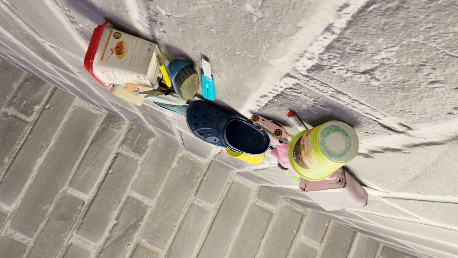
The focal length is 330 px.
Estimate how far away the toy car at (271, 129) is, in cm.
80.3
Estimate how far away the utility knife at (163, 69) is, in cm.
70.9
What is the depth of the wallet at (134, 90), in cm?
81.3
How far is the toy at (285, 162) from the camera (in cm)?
90.3
